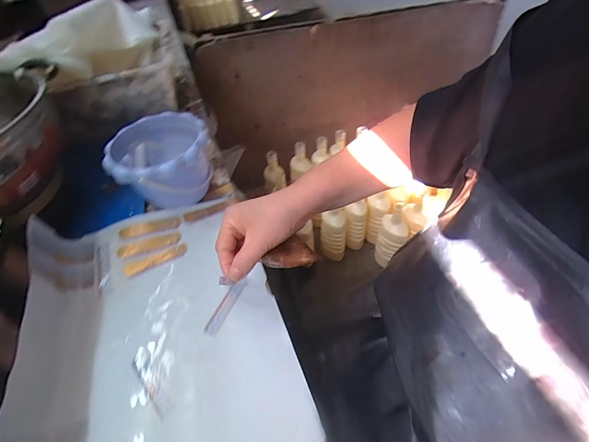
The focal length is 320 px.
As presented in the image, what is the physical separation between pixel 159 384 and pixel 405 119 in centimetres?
43.2

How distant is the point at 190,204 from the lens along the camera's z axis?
0.538m

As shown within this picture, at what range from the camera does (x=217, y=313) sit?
1.377 ft

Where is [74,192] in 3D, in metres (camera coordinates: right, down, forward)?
(-0.357, -0.046, 0.522)

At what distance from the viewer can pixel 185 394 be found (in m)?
0.363

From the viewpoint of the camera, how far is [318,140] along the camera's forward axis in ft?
3.795

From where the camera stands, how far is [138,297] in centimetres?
44.6

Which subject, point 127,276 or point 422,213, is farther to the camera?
point 422,213

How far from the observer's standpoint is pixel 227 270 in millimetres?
368

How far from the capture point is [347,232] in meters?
1.048

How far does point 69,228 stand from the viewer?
21.26 inches

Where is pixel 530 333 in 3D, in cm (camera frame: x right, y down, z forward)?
(13.1, 6.2, 17.9)

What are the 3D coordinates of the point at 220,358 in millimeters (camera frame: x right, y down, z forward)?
(-89, 165, 387)

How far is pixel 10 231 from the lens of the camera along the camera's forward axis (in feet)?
1.524

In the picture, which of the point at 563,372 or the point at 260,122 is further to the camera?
the point at 260,122

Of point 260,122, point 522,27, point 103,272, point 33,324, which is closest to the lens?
point 522,27

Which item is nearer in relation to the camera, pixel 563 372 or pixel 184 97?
pixel 563 372

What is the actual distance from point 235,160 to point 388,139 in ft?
2.140

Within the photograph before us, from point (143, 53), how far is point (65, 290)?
55.1 cm

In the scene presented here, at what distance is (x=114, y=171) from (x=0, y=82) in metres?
0.260

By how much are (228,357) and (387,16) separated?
1.404 meters

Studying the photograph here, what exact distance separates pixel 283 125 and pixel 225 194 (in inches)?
37.31

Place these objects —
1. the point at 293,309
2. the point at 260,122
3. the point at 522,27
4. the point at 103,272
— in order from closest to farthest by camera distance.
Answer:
the point at 522,27 < the point at 103,272 < the point at 293,309 < the point at 260,122
